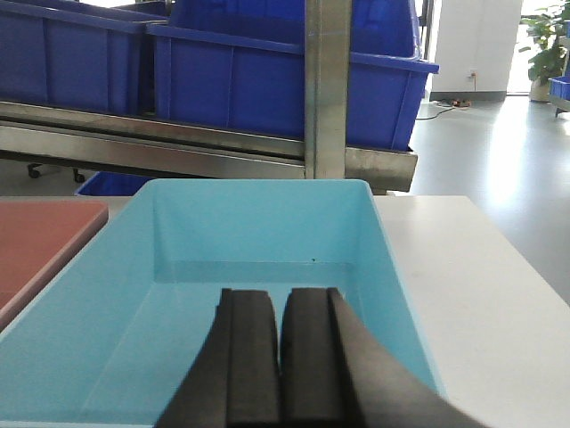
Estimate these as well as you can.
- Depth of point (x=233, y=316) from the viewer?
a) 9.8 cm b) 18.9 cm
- a
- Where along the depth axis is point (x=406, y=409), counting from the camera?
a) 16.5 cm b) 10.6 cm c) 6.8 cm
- c
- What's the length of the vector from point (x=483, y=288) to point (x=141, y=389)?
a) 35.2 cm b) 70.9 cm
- a
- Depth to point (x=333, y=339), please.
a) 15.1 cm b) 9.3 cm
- b
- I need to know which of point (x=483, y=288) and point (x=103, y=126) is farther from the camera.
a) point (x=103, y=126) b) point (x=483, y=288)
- a
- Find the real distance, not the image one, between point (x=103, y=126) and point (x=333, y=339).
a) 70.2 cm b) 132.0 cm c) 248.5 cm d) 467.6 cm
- a
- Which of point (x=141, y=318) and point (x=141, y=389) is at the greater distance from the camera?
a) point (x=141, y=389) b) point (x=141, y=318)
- b
